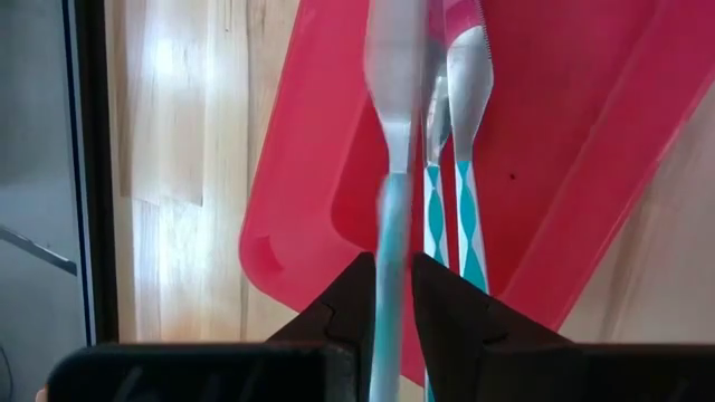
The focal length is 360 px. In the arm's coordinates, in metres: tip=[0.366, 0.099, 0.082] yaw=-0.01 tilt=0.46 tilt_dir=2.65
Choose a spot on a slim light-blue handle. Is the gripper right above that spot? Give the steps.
Slim light-blue handle: pixel (473, 261)
Spot straight below the gripper: (424, 240)
Error right in the image ≈ 0.019 m
Error up in the image ≈ -0.005 m
Image right, in the arm's axes = (cos(yaw), sin(yaw)) = (cos(-0.01), sin(-0.01)) = (1.000, -0.010)
Image up, in the arm's axes = (-sin(yaw), cos(yaw)) = (0.010, 1.000)
Move = error right × image right + error up × image up = 0.019 × (1.000, -0.010) + (-0.005) × (0.010, 1.000) = (0.019, -0.005) m
Target = tip + move = (0.366, 0.099) + (0.019, -0.005) = (0.385, 0.094) m
Distance to move = √(0.019² + (-0.005)²) = 0.01965 m
Lined up (within 0.02 m)? 0.01965 < 0.02, so yes
